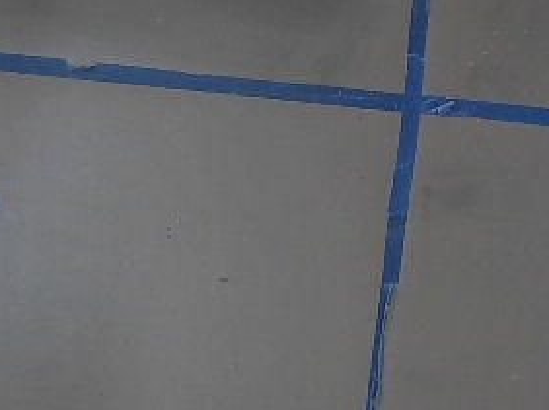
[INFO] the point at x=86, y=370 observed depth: 51.5 centimeters
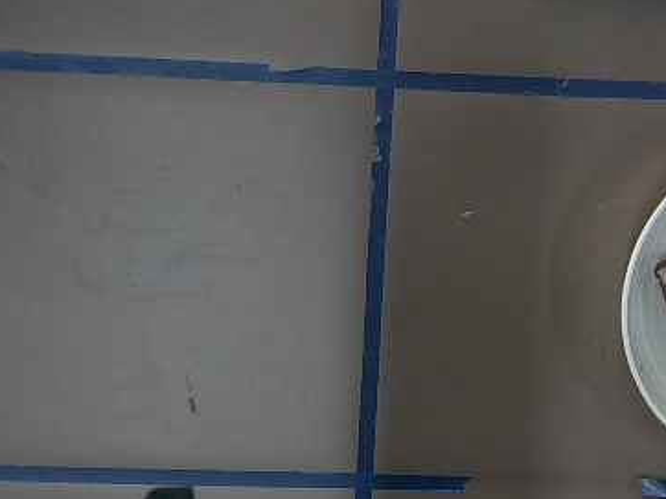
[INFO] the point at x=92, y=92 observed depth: 46.8 centimeters
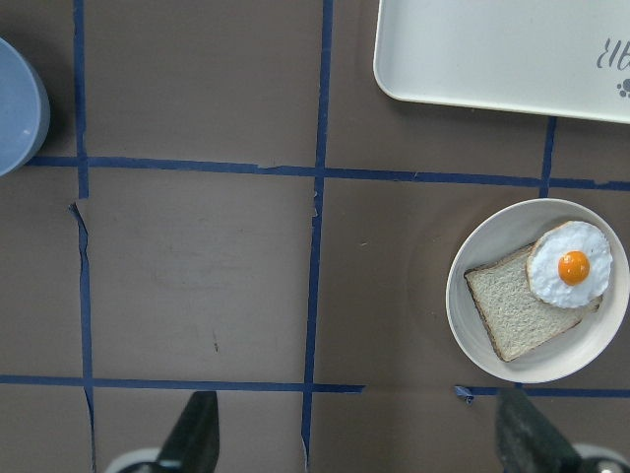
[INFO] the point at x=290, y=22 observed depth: 43.6 centimeters
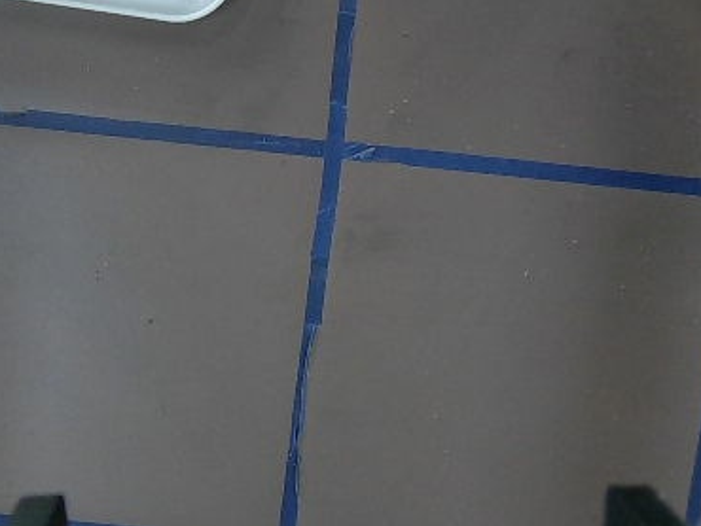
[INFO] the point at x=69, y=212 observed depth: 47.7 centimeters
